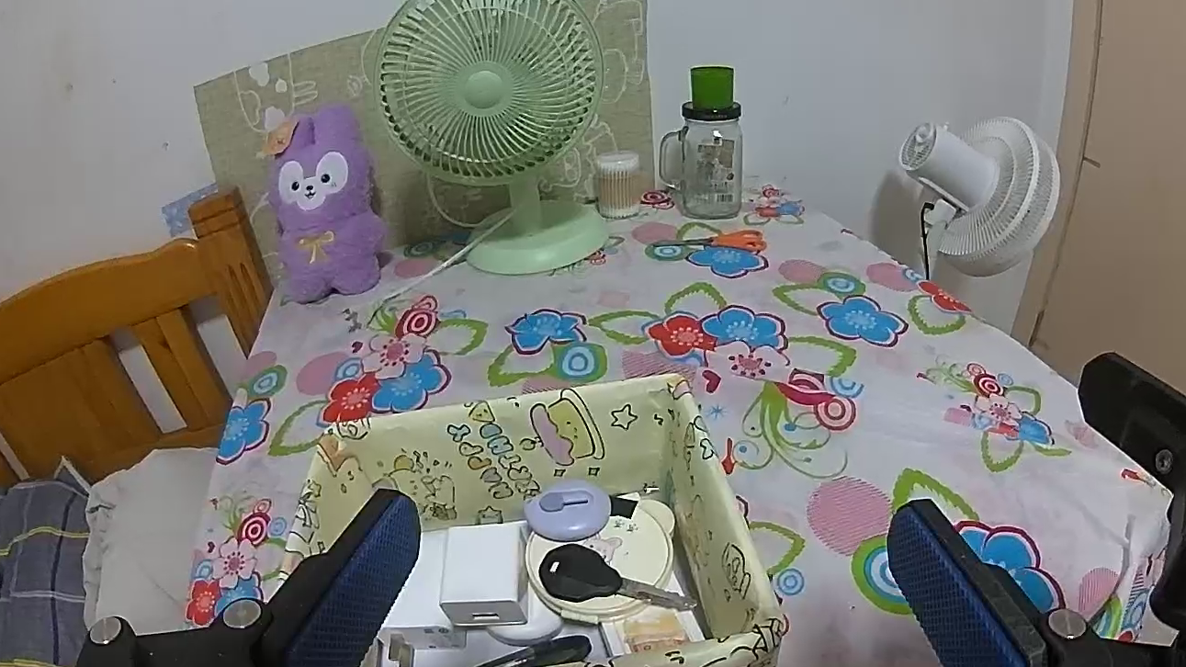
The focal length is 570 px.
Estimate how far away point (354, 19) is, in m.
0.525
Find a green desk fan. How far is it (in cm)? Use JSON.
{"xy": [495, 113], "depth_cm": 46.0}
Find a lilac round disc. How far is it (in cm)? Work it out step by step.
Pixel: (565, 508)
Endpoints: (532, 531), (607, 492)
Size in the image = sqrt((607 - 532)**2 + (531 - 492)**2) = 85 px
Real size ~ 4.3 cm
Depth = focal length * real size / size in the image = 570 * 4.3 / 85 = 28.8 cm
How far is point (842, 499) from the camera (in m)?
0.329
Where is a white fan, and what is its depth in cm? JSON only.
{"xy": [985, 191], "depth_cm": 78.1}
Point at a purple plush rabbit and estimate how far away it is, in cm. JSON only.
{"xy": [326, 208], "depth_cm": 53.8}
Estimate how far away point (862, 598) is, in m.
0.269
